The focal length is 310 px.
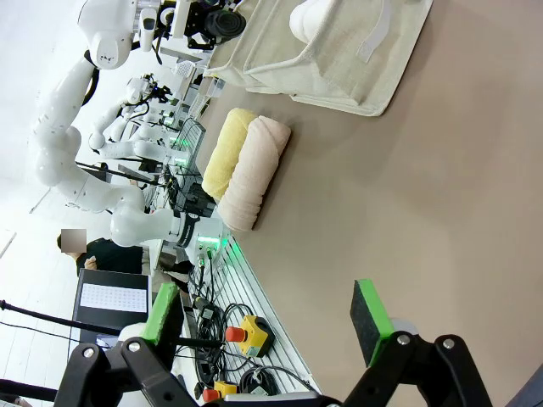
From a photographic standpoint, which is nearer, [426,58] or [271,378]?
[426,58]

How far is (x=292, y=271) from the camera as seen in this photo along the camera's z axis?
449 millimetres

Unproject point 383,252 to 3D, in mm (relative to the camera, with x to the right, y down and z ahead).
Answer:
(119, 46, 314)

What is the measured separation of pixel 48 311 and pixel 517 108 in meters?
3.467

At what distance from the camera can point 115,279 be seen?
1.296 m

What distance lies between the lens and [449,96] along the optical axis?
0.275m

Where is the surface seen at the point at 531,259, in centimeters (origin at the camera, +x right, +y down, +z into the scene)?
(20.1, 3.9, 17.4)

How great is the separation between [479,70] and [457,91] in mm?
36

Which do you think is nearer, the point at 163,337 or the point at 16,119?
the point at 163,337

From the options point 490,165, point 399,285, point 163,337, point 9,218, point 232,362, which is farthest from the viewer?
point 9,218

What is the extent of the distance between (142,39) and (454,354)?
26.05 inches

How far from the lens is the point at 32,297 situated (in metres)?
2.387

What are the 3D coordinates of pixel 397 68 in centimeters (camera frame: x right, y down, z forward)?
(15.9, -17.9, 34.0)

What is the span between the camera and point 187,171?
2.084 metres

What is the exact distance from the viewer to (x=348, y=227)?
1.217 ft

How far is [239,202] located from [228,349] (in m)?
0.550

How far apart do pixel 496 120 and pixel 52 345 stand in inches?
123.48

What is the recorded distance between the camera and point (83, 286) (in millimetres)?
1172

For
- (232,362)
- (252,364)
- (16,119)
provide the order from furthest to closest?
1. (16,119)
2. (232,362)
3. (252,364)

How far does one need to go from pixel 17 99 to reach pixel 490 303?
5.362 meters

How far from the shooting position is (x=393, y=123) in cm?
34.2

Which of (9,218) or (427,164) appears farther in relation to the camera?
(9,218)

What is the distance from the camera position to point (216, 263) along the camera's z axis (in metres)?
1.072
